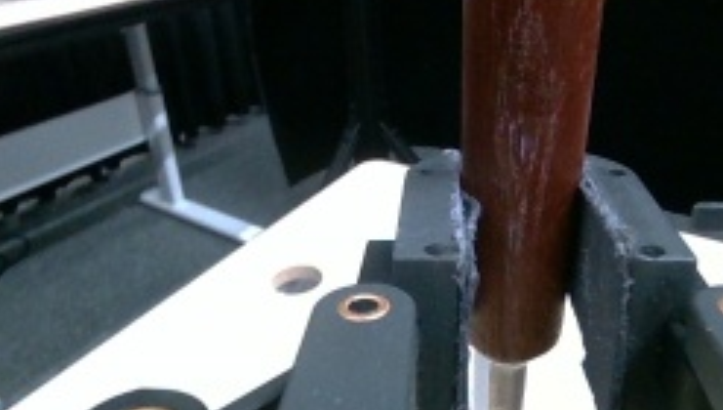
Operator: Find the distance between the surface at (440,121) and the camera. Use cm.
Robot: Approx. 175.9 cm.
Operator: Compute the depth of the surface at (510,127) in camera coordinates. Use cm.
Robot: Approx. 8.2 cm.
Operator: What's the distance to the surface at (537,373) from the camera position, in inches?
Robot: Approx. 19.4 in.
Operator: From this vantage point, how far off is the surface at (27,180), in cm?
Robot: Approx. 214.9 cm.
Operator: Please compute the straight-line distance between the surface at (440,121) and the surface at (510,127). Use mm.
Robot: Approx. 1704 mm.
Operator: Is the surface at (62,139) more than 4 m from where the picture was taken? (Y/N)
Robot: N.
